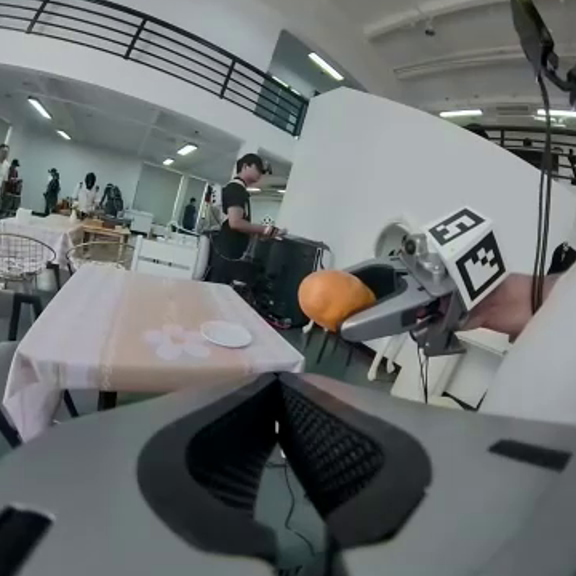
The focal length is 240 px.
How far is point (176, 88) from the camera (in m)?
2.808
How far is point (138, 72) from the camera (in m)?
2.462
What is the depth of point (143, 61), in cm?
251.3
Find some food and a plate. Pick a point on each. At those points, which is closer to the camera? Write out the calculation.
Food: pixel (330, 298), depth ≈ 22.5 cm
Plate: pixel (226, 336), depth ≈ 66.4 cm
Compare the depths: 22.5 < 66.4
Closer: food
